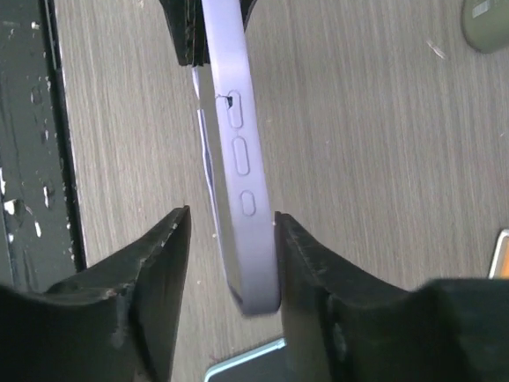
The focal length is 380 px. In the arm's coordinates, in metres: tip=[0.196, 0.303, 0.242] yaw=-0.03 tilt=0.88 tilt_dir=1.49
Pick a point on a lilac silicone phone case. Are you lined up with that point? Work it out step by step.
Lilac silicone phone case: at (232, 150)
Going straight down, the gripper lands at: (230, 217)
Error right in the picture ~ -0.002 m
Error up in the picture ~ 0.024 m
Picture right, in the arm's axes = (cos(yaw), sin(yaw)) = (cos(-0.03), sin(-0.03)) = (1.000, -0.030)
Picture up, in the arm's axes = (-sin(yaw), cos(yaw)) = (0.030, 1.000)
Move = error right * picture right + error up * picture up = -0.002 * (1.000, -0.030) + 0.024 * (0.030, 1.000) = (-0.001, 0.024) m
Goal = tip + move = (0.196, 0.303) + (-0.001, 0.024) = (0.195, 0.327) m
Distance to move = sqrt((-0.001)**2 + 0.024**2) = 0.024 m
Lined up (within 0.02 m)? 0.024 >= 0.02, so no
